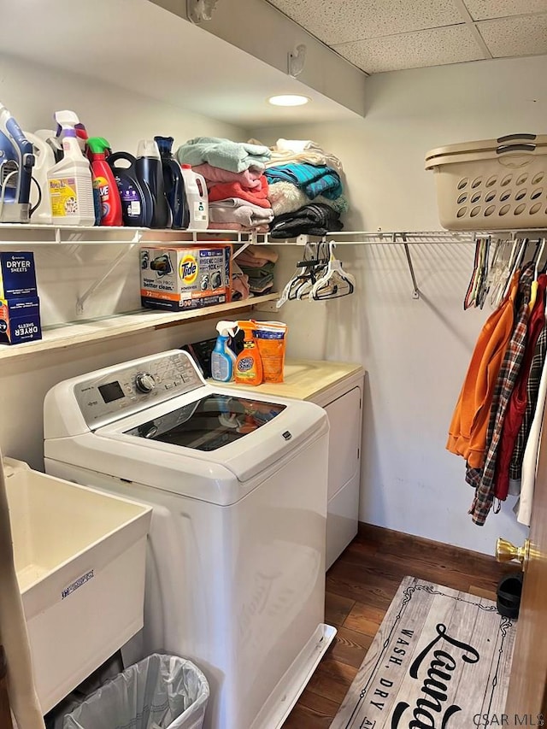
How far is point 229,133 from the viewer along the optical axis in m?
2.59

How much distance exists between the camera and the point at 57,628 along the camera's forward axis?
1206mm

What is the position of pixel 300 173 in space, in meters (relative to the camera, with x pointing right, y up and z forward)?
(0.11, 0.80, 2.28)

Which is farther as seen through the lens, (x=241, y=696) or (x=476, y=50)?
(x=476, y=50)

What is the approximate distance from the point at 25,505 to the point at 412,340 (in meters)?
1.76

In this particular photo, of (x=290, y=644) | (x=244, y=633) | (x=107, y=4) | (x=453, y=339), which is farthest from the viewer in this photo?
(x=453, y=339)

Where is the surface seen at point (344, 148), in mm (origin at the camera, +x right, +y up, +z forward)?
(334, 1011, 2564)

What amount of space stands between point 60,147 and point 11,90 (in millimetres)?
219

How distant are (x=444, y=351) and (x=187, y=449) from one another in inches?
56.8

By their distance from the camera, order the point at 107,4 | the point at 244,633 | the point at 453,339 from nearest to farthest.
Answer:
the point at 107,4 → the point at 244,633 → the point at 453,339

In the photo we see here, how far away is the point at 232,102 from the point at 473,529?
7.13 feet

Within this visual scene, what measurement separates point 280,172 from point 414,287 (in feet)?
2.59

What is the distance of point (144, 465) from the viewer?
149cm

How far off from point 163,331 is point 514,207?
1.43 metres

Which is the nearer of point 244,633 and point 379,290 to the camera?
point 244,633

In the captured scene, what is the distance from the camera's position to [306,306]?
2.78m

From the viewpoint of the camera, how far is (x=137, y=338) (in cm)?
219

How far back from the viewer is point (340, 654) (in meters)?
2.08

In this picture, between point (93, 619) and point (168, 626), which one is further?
point (168, 626)

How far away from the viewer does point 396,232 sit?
7.57 ft

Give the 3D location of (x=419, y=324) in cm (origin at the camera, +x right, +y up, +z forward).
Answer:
(67, 19, 254)

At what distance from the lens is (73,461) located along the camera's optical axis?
1.62 metres

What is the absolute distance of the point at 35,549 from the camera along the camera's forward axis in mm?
1566
